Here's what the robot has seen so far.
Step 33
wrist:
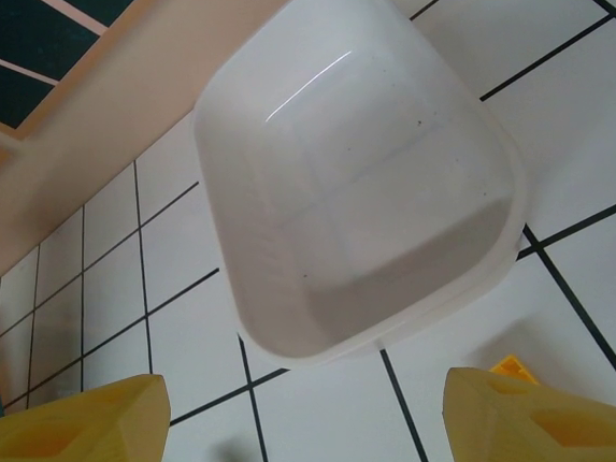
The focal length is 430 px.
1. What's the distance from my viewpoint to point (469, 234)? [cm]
24.5
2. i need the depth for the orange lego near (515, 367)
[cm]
19.5
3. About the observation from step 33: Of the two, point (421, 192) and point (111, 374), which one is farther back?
point (111, 374)
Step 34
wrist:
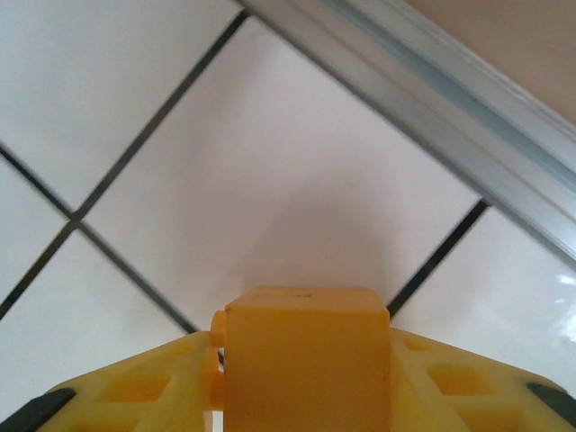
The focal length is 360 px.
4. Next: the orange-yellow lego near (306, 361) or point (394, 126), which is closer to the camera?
orange-yellow lego near (306, 361)
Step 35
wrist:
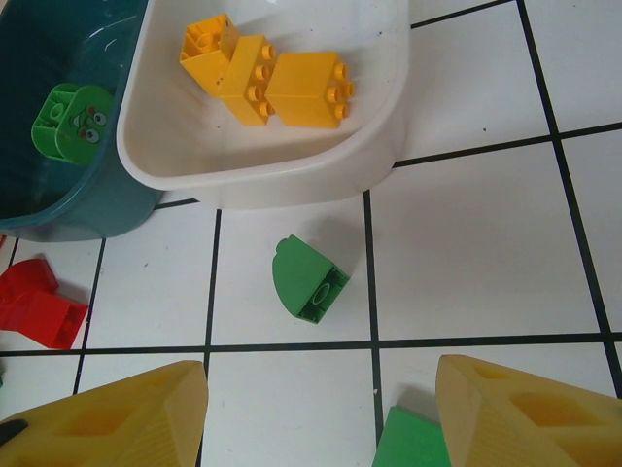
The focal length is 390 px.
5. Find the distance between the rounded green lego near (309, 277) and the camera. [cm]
18.4
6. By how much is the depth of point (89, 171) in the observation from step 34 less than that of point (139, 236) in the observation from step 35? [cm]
15.0
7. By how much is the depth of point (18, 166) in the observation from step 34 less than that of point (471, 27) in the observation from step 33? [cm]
16.4
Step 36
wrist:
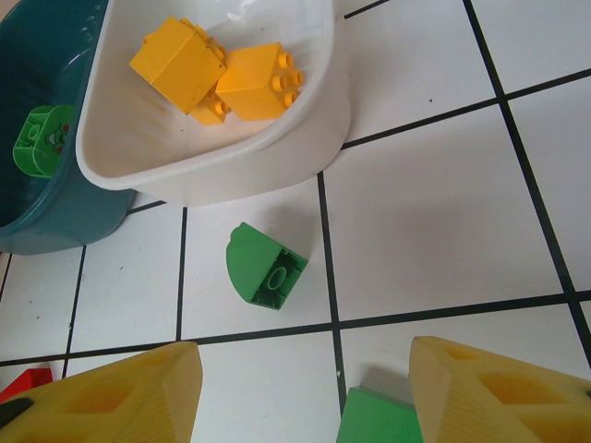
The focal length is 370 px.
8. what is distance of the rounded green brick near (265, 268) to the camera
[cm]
17.2
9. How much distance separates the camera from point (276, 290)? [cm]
19.1
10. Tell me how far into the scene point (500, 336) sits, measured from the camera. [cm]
15.0
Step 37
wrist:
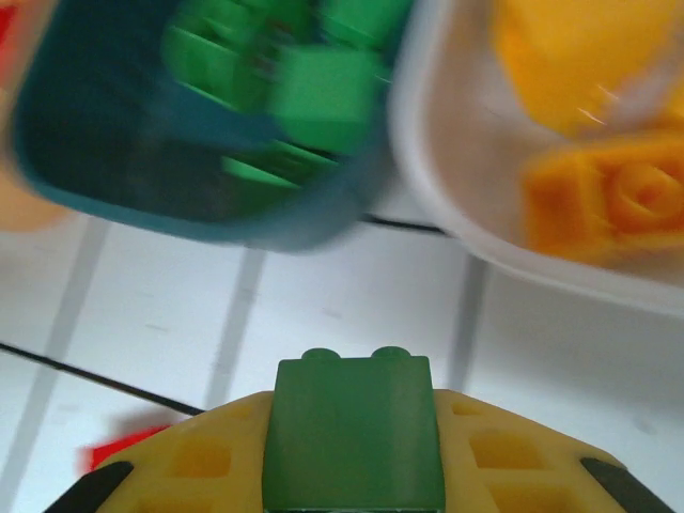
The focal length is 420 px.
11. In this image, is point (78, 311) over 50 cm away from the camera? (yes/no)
no
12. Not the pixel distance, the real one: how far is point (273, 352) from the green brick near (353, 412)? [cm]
12.0
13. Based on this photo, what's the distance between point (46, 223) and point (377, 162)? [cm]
19.9
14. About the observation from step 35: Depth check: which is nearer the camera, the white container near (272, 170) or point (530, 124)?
white container near (272, 170)
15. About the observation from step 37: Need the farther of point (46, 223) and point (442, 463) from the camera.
point (46, 223)
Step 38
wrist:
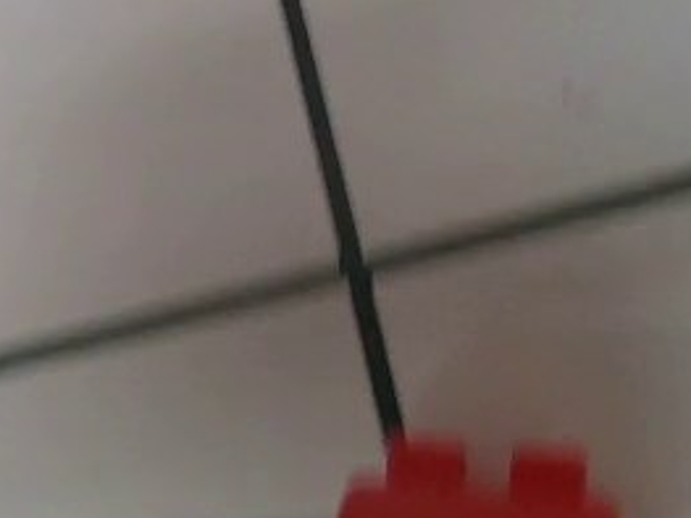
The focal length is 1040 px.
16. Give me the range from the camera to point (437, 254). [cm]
17.0
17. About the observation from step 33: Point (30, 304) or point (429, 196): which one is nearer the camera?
point (429, 196)
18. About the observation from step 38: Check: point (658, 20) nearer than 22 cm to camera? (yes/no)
yes
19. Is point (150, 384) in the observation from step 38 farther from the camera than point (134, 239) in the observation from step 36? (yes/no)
no
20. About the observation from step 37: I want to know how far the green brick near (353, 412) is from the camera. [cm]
7.1
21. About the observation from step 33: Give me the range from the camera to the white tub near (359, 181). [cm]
30.0
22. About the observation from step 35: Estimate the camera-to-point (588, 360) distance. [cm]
16.1
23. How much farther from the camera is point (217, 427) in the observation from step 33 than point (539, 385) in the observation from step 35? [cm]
22.2
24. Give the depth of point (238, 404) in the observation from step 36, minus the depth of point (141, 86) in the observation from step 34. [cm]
6.6
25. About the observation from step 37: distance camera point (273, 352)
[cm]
18.6
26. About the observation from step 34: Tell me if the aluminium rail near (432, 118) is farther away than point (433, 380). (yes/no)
yes
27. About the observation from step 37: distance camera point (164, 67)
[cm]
23.0
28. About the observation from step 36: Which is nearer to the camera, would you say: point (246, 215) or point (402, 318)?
point (402, 318)
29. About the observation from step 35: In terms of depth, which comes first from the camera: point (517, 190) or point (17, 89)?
point (517, 190)
